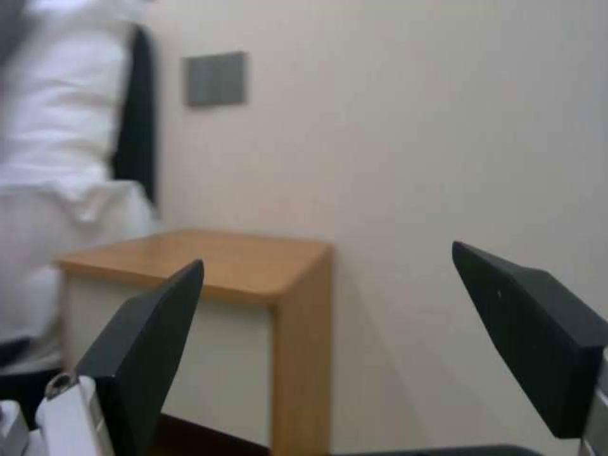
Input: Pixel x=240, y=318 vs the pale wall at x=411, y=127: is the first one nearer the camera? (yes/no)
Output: yes
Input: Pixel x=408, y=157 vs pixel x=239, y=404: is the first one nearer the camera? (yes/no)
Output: no
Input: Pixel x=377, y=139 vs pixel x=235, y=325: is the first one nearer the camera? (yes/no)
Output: no
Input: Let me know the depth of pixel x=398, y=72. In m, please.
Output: 0.618
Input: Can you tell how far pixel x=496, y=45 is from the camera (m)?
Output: 0.562
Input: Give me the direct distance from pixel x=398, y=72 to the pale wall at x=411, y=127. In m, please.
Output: 0.086
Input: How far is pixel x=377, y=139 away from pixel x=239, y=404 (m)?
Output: 0.456
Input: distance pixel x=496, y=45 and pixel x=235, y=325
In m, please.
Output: 0.584
